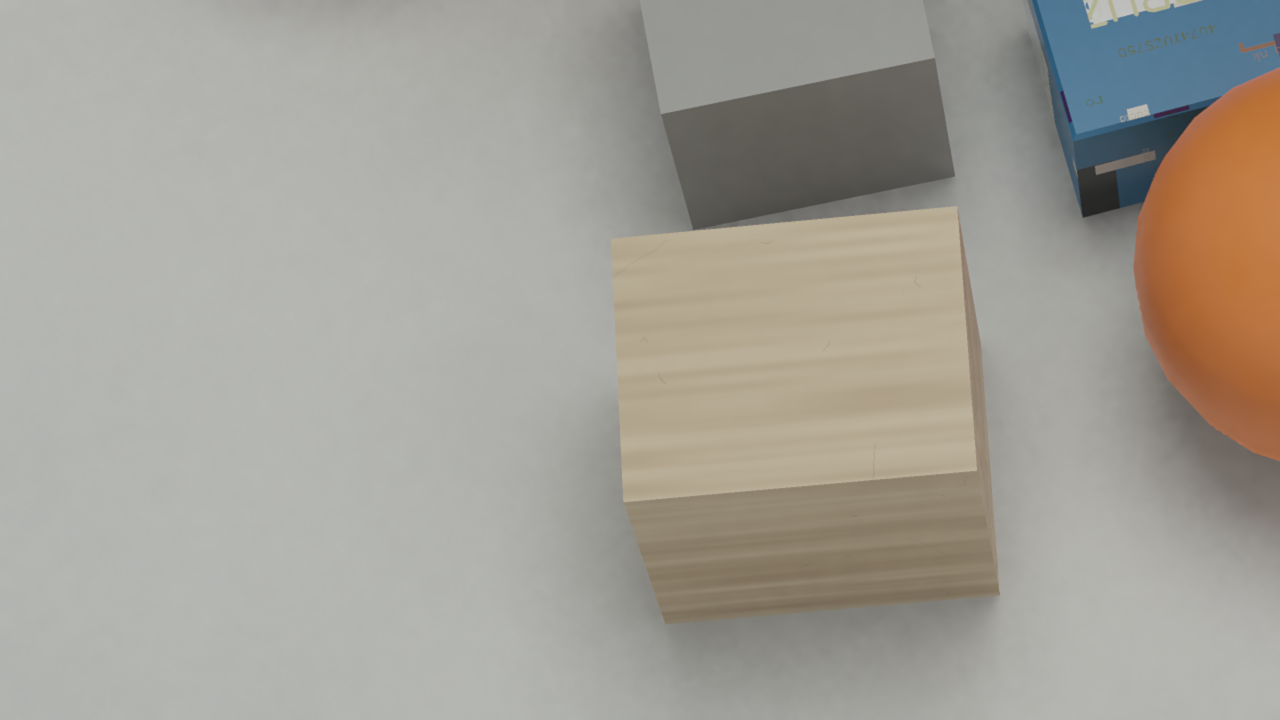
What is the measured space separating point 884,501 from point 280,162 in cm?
15.2

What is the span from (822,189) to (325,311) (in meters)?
0.09

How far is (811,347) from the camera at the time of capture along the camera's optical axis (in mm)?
919

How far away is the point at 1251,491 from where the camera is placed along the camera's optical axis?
96.0 centimetres

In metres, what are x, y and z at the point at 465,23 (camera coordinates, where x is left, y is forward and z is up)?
(0.032, 1.016, 0.062)

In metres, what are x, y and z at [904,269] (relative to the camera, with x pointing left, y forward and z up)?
(-0.044, 0.922, 0.015)

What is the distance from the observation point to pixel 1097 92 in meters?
0.96

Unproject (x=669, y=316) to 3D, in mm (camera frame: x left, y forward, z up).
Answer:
(-5, 924, 7)

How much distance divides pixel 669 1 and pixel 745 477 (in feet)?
0.31

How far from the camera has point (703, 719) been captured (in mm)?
956

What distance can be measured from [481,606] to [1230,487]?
13.2 cm

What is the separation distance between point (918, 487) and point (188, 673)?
14.2cm

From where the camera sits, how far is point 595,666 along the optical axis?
963 mm

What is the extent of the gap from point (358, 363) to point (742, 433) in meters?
0.10

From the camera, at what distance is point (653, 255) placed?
0.93 meters

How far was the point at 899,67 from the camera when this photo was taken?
0.95 m

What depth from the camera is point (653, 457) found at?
0.91m

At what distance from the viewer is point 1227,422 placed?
93.1cm
